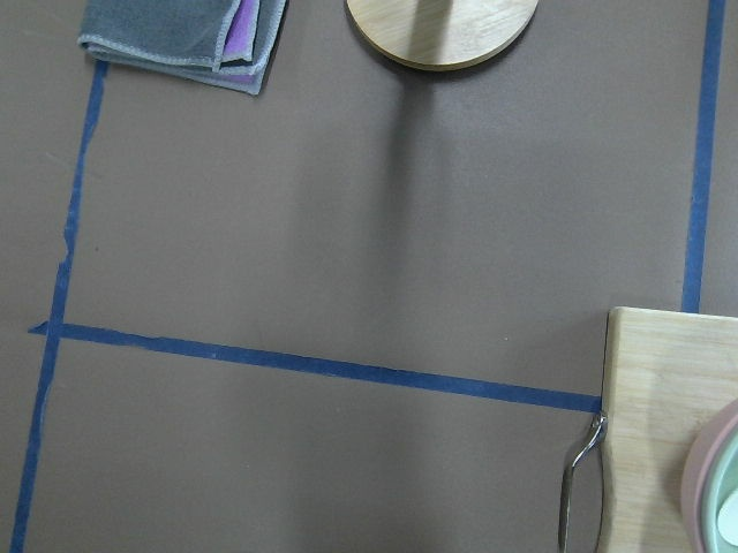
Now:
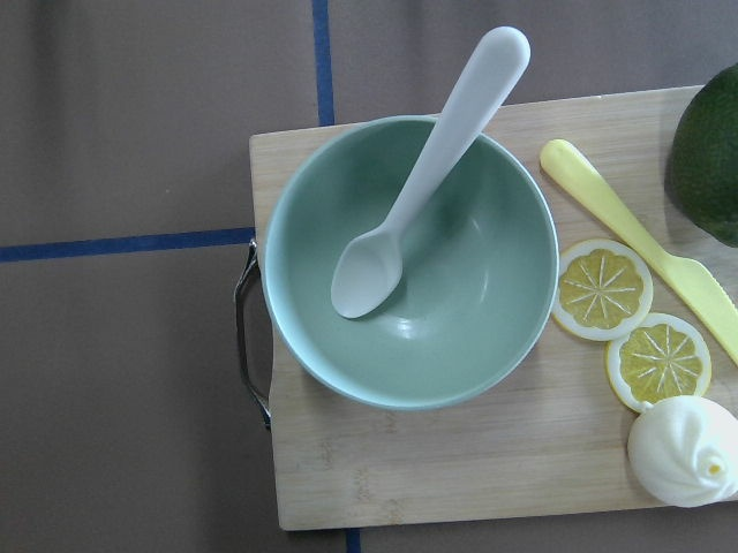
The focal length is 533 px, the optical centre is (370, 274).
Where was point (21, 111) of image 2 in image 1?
[362, 222]
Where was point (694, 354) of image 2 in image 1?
out of view
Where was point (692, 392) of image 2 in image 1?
out of view
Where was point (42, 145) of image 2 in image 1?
[378, 262]
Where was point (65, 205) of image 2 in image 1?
[392, 329]
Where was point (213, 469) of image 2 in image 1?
out of view
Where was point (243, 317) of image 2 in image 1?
[566, 490]
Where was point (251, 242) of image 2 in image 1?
[599, 417]
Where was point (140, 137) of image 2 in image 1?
[484, 276]
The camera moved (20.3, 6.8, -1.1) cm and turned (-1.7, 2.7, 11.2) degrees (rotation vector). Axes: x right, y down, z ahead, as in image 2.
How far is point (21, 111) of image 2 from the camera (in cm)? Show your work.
In image 1: (362, 222)
Lens distortion: small
Corrected for the turn = (362, 222) rotated by (1.7, -2.7, -11.2) degrees = (325, 211)
Disparity in x = 325 - 21 = 304 px
Pixels from centre = 325 - 370 = -45 px
Depth = (focal length * move right - pixels from centre * move ahead) / disparity = (533 * 20.3 - (-45) * (-1.1)) / 304 = (10819.9 - 49.5) / 304 = 10770.4 / 304 = 35.4 cm
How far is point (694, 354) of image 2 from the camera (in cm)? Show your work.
In image 1: out of view, so can't triangulate
Depth ≈ 30.3 cm
